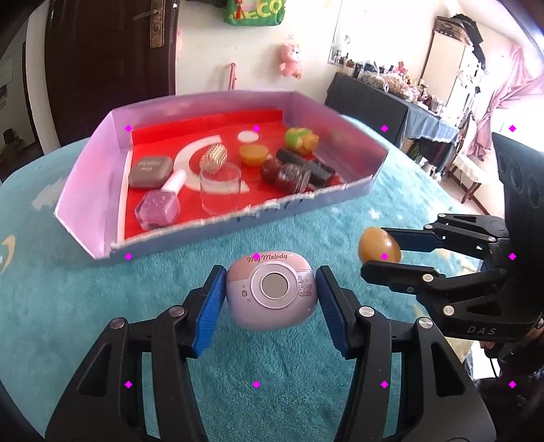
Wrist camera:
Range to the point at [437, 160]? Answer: roughly 154.1 centimetres
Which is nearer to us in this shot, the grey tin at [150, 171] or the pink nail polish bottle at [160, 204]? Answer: the pink nail polish bottle
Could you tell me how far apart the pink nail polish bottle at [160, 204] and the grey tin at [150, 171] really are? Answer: roughly 6.7 centimetres
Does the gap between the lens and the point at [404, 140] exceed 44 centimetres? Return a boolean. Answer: true
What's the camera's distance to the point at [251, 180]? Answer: roughly 23.4 centimetres
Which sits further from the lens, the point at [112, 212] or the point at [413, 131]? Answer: the point at [413, 131]
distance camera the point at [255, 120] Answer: roughly 32.5 centimetres
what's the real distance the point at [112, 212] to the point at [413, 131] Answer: roughly 144.2 centimetres
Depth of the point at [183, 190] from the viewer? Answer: roughly 20.8 centimetres
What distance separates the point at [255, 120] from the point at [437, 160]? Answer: roughly 211.5 centimetres
